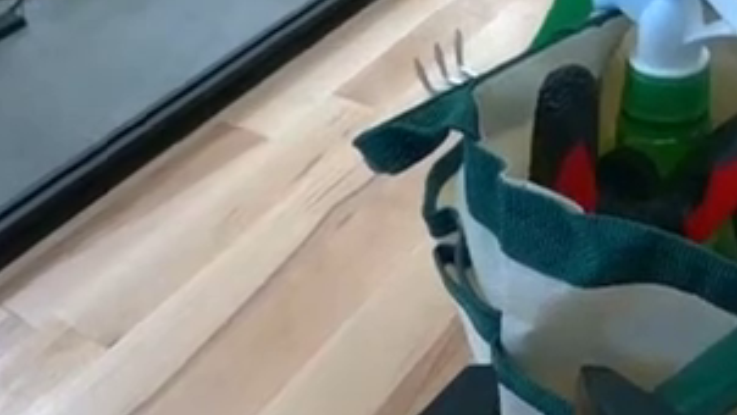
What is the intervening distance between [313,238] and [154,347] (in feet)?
0.31

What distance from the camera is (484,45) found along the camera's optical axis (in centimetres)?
53.7

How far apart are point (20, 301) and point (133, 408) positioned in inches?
4.07

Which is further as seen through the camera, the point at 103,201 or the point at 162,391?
the point at 103,201

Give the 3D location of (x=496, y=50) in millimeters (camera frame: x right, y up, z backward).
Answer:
(86, 105, -529)

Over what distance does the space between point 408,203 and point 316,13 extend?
20.8 cm

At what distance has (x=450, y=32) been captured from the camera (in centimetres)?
55.4

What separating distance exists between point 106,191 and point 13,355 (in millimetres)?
116

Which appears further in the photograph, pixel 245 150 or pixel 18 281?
pixel 245 150

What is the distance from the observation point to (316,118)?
499 mm

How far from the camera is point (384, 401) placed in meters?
0.33

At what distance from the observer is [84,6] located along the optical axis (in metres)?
2.73

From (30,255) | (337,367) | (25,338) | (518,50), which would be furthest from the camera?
(518,50)

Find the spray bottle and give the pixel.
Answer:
(669, 40)

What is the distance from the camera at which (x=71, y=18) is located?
2680mm

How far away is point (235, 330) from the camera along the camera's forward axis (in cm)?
37.6

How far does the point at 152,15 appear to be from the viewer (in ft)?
8.53

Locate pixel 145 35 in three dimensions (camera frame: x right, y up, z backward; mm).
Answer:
(-660, 512, -2508)
